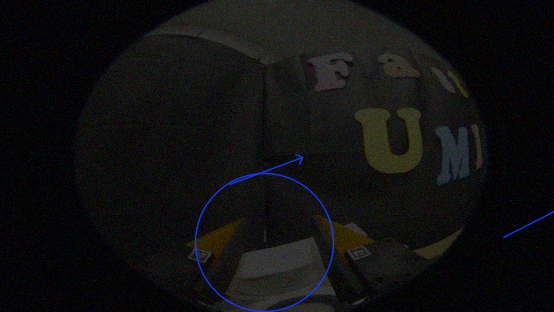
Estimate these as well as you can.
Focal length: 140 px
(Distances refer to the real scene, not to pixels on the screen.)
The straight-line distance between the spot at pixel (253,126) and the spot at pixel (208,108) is 31.2 centimeters.
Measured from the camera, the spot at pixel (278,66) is 88.3 centimeters away.
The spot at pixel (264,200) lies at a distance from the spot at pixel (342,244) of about 79.5 centimeters.
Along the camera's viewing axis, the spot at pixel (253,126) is 83.0 centimeters out.
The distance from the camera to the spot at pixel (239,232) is 11.3 centimeters.
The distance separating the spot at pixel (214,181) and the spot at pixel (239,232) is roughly 56.3 centimeters.
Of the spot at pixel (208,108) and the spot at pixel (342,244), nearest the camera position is the spot at pixel (342,244).
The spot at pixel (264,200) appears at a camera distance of 83.0 centimeters.
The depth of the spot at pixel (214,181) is 60.5 centimeters.
